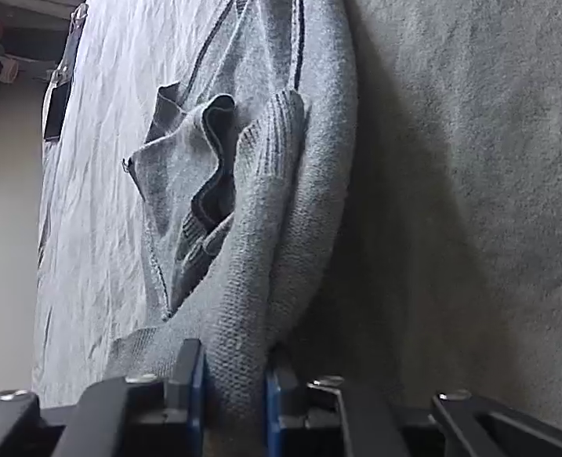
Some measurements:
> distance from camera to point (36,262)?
213.9 cm
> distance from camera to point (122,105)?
76.0 cm
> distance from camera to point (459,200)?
19.5 cm
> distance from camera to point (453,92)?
20.1 cm
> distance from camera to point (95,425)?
7.9 cm
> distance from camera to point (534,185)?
16.7 cm
